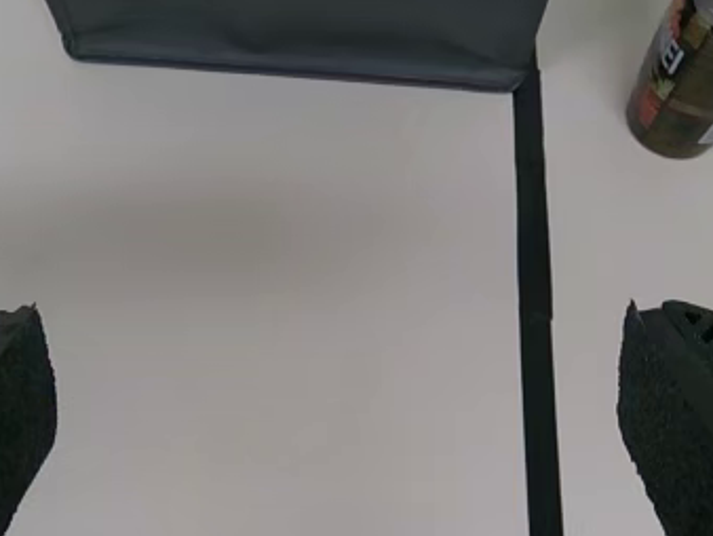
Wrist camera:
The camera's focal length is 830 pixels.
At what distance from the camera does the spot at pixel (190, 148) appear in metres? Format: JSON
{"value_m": 0.513}

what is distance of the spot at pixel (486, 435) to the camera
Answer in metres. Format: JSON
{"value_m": 0.439}

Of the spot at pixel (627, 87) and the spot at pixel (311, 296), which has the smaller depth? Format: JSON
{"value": "spot at pixel (311, 296)"}

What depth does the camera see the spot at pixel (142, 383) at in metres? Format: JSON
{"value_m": 0.447}

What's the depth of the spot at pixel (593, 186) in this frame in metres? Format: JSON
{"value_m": 0.509}

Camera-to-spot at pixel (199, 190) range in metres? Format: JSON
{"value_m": 0.501}

